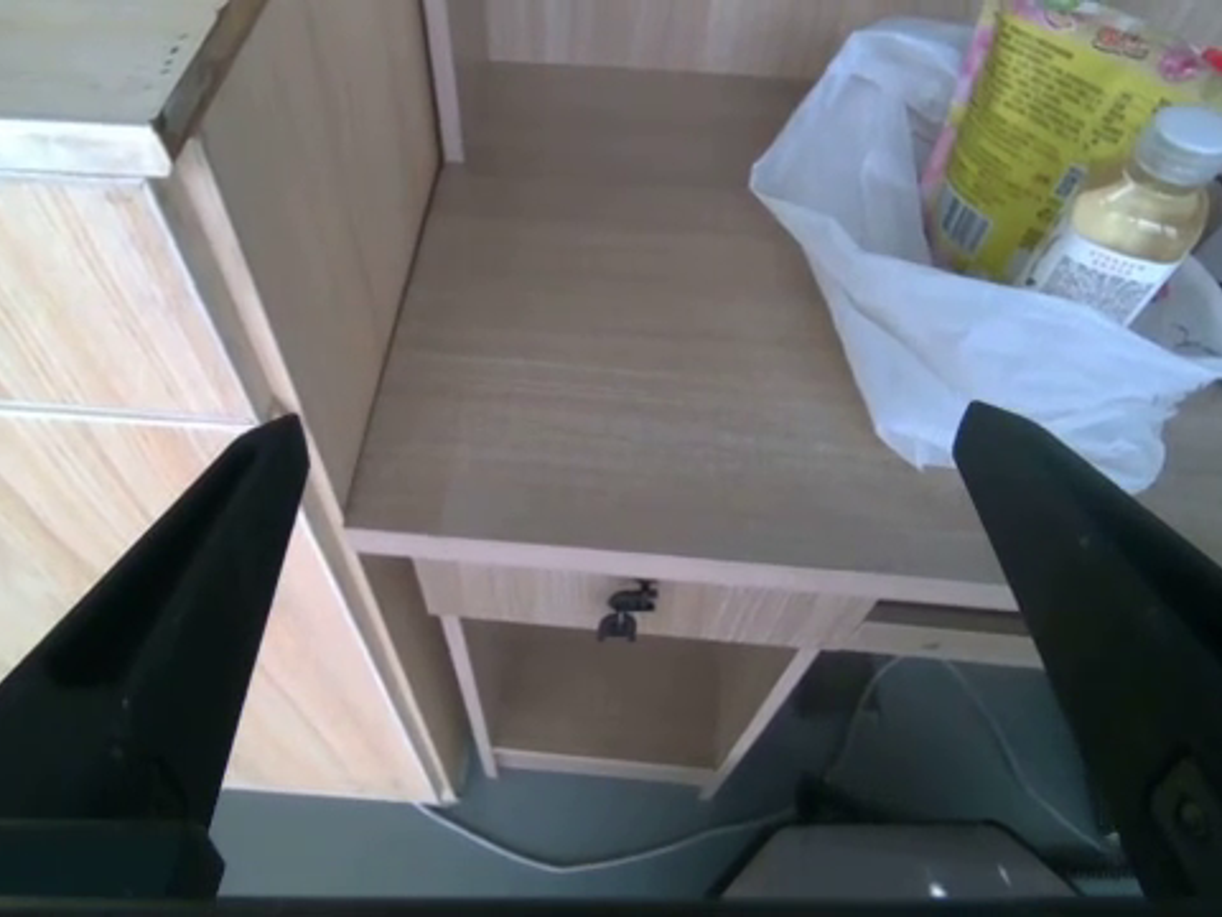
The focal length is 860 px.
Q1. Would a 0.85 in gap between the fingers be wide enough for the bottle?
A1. No.

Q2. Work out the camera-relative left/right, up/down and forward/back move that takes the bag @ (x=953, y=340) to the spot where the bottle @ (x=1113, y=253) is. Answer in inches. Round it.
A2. 3 right, 2 up, 1 back

